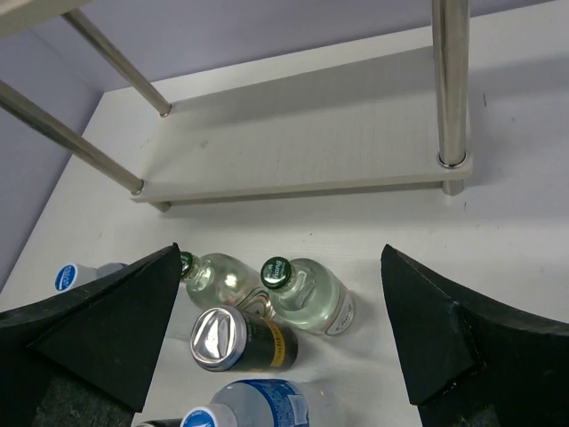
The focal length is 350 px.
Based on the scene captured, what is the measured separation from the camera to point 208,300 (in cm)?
34.8

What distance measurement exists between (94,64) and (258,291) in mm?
737

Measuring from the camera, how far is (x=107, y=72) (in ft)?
2.723

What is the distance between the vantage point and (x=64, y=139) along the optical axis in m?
0.445

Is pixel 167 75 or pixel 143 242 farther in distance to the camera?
pixel 167 75

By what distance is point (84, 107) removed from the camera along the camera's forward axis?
2.831 feet

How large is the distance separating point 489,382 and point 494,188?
0.402m

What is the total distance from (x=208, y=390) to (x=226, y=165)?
0.985 feet

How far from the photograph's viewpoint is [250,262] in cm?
49.4

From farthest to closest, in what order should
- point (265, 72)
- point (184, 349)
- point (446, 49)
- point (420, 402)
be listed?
point (265, 72) > point (184, 349) > point (446, 49) > point (420, 402)

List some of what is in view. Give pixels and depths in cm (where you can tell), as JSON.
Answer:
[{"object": "can", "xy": [238, 339], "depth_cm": 29.4}, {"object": "water bottle", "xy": [244, 405]}, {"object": "short bottle", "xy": [307, 294], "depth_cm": 29.7}]

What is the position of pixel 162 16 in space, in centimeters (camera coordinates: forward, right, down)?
(64.5, -24.2, -36.4)

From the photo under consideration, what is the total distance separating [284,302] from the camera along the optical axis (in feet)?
0.970

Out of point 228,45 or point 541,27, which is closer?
point 541,27

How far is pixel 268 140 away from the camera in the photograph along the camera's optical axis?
497 mm

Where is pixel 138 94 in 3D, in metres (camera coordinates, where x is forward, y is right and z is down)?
(0.819, -0.362, -0.276)

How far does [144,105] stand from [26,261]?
16.10 inches

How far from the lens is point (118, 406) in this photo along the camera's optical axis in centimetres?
9.8
